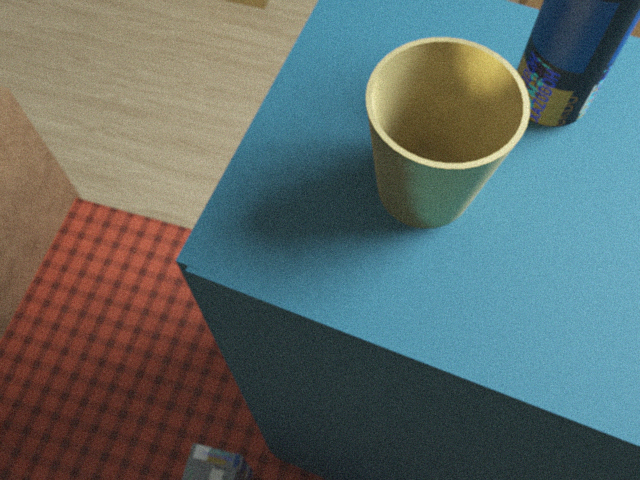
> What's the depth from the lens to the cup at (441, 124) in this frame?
From the lens, the cup at (441, 124) is about 0.41 m away.
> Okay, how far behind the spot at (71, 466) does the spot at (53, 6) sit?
The distance from the camera to the spot at (53, 6) minus the distance to the spot at (71, 466) comes out to 1.67 m.
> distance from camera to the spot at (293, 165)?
The z-distance from the camera to the spot at (293, 165) is 0.43 m.
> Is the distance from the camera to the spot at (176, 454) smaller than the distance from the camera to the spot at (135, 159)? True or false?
True
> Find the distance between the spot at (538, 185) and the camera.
Relative to the camera, the spot at (538, 185) sits at a depth of 0.43 m.
